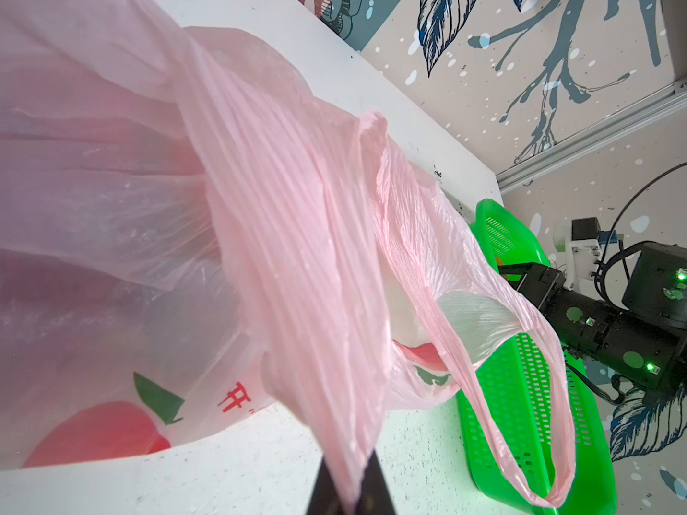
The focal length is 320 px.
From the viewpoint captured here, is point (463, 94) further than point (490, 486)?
Yes

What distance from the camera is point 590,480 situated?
1.421 feet

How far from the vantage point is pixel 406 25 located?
0.522 meters

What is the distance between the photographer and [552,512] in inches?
11.48

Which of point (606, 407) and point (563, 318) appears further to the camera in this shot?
point (606, 407)

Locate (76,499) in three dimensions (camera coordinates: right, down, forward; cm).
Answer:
(-13.2, 11.2, 16.3)

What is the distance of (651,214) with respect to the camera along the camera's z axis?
66.4cm

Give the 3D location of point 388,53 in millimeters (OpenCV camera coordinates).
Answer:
(79, -333, 559)

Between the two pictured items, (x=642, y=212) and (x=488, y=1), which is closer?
(x=488, y=1)

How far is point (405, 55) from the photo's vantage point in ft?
1.857

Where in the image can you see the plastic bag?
(88, 221)

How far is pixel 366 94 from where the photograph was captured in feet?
1.668

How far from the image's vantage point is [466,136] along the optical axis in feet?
2.504

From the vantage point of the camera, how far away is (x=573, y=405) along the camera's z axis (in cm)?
48.7

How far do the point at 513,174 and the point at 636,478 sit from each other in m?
0.673

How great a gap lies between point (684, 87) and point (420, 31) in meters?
0.576

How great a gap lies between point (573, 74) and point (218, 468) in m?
0.829

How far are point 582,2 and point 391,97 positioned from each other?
1.090ft
